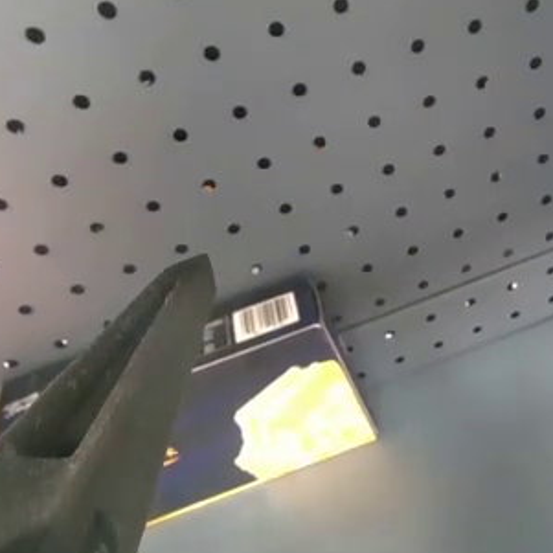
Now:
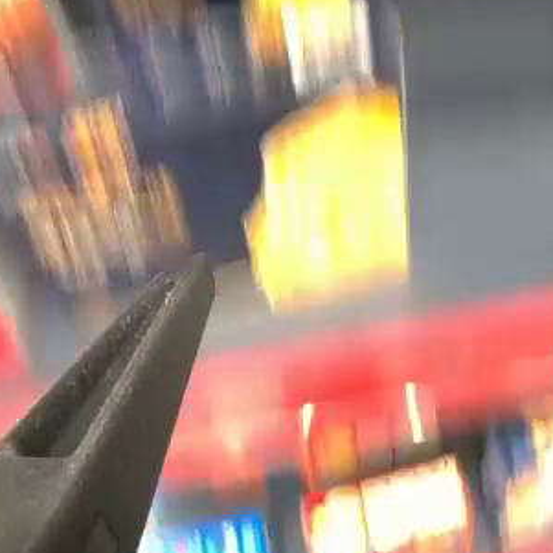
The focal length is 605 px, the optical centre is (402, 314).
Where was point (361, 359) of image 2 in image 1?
out of view
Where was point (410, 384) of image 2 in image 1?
out of view
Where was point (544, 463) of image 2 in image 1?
out of view
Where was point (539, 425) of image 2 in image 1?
out of view
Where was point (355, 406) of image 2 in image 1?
out of view
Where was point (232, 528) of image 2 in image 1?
out of view
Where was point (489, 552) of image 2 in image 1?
out of view
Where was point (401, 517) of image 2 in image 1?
out of view
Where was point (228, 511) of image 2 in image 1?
out of view
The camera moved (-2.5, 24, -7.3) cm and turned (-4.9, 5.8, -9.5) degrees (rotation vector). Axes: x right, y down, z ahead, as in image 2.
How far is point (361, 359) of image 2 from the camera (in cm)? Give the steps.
In image 1: out of view, so can't triangulate
Depth ≈ 25.8 cm
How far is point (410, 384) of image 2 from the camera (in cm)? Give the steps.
In image 1: out of view, so can't triangulate
Depth ≈ 27.2 cm
